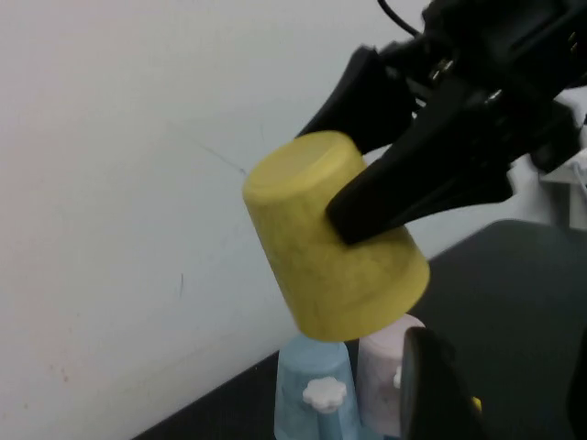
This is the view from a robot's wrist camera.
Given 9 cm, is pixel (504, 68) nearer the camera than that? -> no
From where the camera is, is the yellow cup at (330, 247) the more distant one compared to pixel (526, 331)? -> no
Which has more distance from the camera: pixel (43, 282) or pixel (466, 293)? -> pixel (466, 293)
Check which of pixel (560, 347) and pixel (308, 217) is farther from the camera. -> pixel (560, 347)
